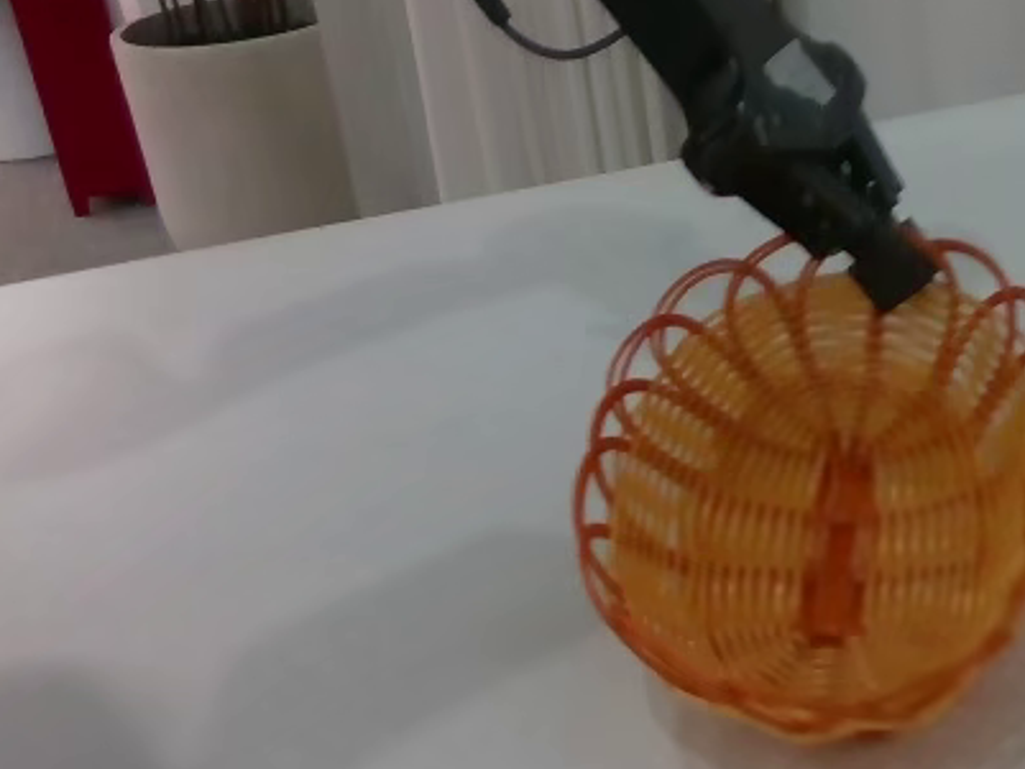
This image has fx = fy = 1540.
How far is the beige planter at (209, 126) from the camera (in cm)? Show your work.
Actual size ≈ 26.4 cm
Opposite edges: (141, 141), (334, 99)
Apparent size = √((334 - 141)² + (141 - 99)²) = 198 px
Distance = focal length × actual size / apparent size = 1540 × 26.4 / 198 = 205.3 cm
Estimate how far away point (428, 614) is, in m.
0.45
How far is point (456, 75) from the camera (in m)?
2.07
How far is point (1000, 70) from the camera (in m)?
1.49
